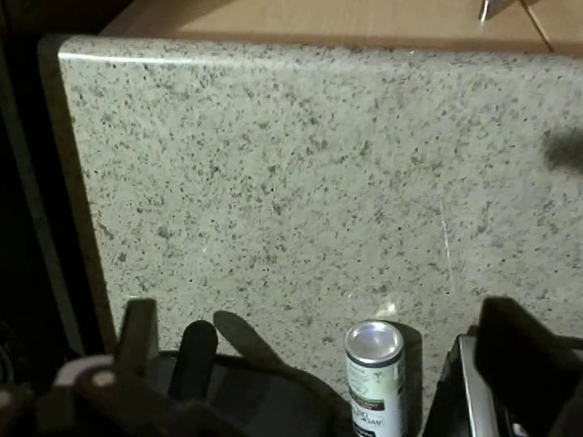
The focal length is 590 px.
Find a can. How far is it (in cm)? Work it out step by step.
Pixel: (376, 389)
Edge pixels: (348, 384), (405, 380)
Span in pixels = sqrt((405 - 348)^2 + (384 - 380)^2) = 57 px
Actual span ≈ 5.1 cm
Distance = focal length * actual span / span in pixels = 590 * 5.1 / 57 = 52.8 cm
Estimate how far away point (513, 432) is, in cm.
45.0
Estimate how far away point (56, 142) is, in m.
0.51
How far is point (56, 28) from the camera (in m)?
0.49
